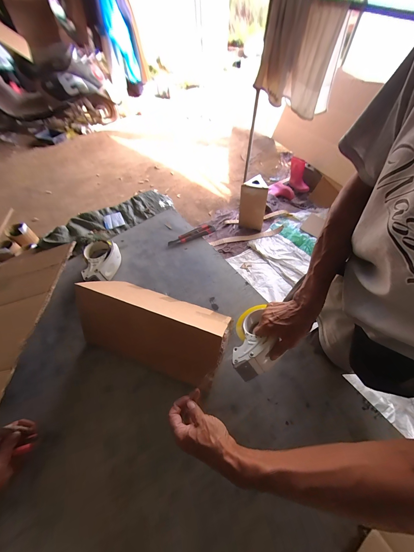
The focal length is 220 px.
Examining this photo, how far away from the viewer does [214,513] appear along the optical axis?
0.428m

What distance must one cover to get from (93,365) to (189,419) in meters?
0.318

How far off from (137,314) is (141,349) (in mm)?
108

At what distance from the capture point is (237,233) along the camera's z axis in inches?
68.25

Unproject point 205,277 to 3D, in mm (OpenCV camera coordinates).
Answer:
(-6, 5, 700)

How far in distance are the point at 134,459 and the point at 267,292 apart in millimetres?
1180

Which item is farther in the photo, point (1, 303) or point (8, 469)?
point (1, 303)

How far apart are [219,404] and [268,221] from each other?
60.22 inches

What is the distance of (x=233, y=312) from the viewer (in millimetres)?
641

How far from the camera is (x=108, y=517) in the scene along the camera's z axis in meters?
0.432

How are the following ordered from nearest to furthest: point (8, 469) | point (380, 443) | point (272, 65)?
point (380, 443), point (8, 469), point (272, 65)

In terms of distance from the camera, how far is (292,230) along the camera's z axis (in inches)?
66.97

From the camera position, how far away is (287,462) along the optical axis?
290 millimetres

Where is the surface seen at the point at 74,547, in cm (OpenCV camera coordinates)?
(-25.4, 52.0, 41.3)

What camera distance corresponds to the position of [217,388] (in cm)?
52.8

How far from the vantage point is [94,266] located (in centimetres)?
65.3

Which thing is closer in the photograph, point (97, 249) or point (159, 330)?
point (159, 330)

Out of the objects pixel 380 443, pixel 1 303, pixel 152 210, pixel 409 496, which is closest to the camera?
pixel 409 496

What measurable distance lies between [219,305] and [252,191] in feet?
3.657

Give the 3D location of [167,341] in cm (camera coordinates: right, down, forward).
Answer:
(-9.0, 14.8, 48.8)

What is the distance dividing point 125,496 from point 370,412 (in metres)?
0.569

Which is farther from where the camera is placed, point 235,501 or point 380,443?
point 235,501

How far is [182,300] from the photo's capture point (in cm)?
65.0
